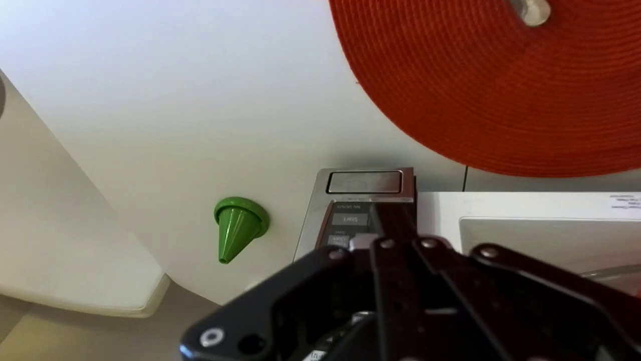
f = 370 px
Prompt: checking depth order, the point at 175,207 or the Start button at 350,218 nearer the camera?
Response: Start button at 350,218

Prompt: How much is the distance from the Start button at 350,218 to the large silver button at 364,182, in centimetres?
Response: 4.3

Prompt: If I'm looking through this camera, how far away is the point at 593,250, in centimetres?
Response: 31.8

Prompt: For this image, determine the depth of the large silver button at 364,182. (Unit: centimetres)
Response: 32.2

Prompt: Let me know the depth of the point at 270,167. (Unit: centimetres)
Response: 39.2

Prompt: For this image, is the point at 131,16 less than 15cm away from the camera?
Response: Nope

